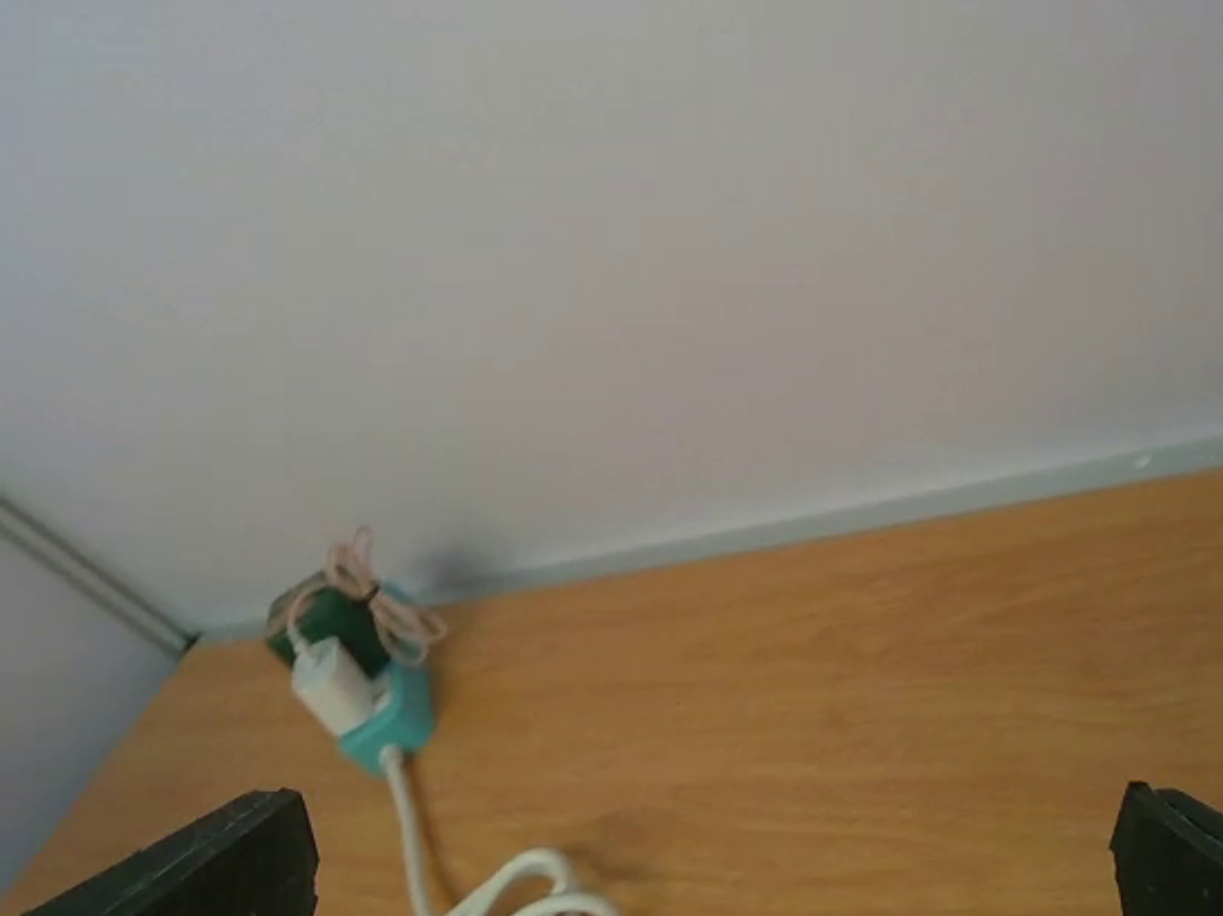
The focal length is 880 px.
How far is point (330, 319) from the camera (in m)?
0.499
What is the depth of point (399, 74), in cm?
37.4
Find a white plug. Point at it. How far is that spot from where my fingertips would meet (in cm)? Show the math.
Where the fingertips would meet: pixel (711, 837), depth ≈ 9.5 cm
White plug: pixel (327, 679), depth ≈ 51.4 cm
Ahead = object depth - fingertip depth = 51.4 - 9.5 = 41.9 cm
Right of the fingertips ≈ -22.3 cm
Down from the fingertips ≈ 5.6 cm
Distance = √(ahead² + right² + down²) = √(41.9² + (-22.3)² + 5.6²) = 47.8 cm
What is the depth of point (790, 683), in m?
0.432
